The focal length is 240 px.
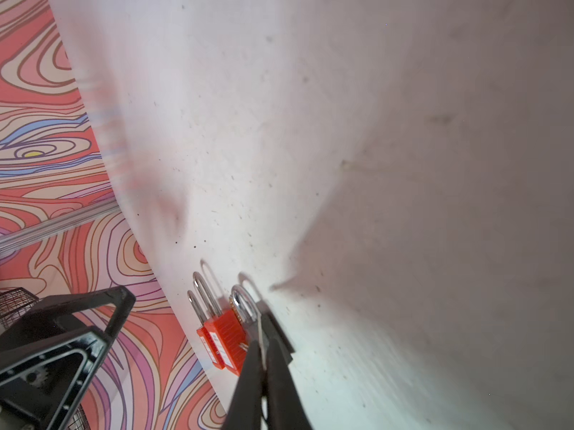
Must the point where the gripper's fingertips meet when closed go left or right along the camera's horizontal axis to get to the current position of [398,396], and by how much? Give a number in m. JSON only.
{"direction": "right", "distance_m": 0.050}

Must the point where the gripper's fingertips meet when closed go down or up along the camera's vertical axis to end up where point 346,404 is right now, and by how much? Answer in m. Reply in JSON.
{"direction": "down", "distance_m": 0.034}

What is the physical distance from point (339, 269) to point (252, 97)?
0.06 m

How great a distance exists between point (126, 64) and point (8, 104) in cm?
48.5

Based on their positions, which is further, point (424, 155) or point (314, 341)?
point (314, 341)

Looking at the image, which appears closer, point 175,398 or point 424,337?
point 424,337

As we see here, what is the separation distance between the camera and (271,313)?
0.474 feet

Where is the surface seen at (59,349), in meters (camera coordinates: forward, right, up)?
(0.123, -0.130, -0.072)

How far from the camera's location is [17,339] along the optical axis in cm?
14.7

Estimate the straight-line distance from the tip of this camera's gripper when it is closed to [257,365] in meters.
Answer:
0.02

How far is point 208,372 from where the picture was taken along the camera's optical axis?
1.847 feet

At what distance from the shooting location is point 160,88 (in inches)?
5.35

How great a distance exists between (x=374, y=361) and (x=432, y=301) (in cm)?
3.9

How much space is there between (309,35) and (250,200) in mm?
66

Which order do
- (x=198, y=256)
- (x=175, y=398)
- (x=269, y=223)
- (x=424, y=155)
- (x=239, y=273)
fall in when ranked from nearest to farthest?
(x=424, y=155), (x=269, y=223), (x=239, y=273), (x=198, y=256), (x=175, y=398)

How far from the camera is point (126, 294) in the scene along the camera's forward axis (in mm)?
162

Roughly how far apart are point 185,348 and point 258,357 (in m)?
0.77

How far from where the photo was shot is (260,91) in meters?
0.08

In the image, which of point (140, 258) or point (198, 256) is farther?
point (140, 258)

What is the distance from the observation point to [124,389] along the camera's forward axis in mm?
603

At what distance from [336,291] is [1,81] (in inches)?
25.25

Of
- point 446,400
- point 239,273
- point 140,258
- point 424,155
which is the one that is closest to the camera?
point 424,155

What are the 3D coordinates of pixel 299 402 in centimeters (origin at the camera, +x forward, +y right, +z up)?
(6.5, 0.3, -4.7)

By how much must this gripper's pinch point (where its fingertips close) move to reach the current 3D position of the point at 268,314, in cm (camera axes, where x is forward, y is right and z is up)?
(5.3, 0.0, -0.7)

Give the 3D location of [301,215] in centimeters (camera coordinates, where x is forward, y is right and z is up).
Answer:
(8.8, 0.5, 0.0)

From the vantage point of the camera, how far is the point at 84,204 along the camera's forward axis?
713 millimetres

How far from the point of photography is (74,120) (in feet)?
1.63
